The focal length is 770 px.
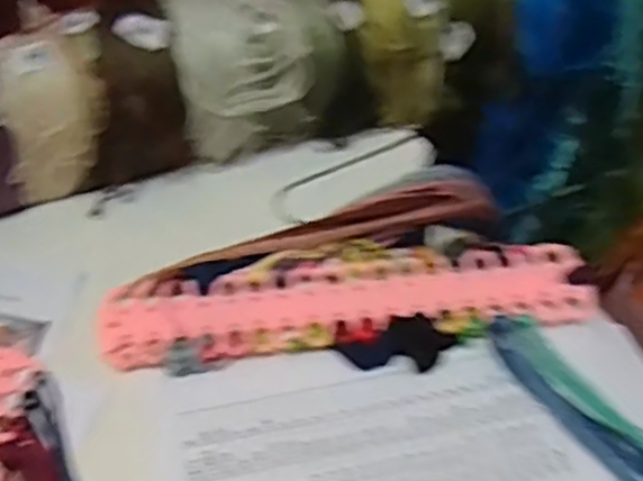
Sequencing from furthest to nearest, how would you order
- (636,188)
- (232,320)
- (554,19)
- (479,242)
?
(636,188) > (554,19) > (479,242) > (232,320)

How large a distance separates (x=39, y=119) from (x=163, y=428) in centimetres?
20.5

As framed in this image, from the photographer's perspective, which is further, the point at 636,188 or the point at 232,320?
the point at 636,188

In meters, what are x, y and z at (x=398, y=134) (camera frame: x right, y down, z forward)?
(0.055, -0.076, 0.578)

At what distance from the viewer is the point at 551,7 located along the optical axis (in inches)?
22.38

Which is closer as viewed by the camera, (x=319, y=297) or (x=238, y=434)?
(x=238, y=434)

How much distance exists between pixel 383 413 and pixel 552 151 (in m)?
0.36

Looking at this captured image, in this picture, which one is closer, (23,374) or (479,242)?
(23,374)

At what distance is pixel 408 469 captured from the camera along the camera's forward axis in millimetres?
407

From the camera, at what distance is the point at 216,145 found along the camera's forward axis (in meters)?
0.53

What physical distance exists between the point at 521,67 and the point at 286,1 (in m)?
0.19

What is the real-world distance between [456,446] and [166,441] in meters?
0.16

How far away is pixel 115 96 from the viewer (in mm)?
475

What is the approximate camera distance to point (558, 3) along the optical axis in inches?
22.38

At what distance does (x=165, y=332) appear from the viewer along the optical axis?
1.464 ft

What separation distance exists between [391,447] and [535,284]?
0.14 meters

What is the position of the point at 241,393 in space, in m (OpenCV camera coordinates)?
(-0.046, 0.088, 0.430)

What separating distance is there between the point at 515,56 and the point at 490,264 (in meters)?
0.17

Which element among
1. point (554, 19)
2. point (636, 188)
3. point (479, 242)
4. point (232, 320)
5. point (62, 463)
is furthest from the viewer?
point (636, 188)

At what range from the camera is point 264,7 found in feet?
1.68

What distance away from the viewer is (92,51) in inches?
18.81

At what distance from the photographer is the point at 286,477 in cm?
40.0

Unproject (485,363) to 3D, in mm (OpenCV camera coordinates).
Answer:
(95, 73, 451)
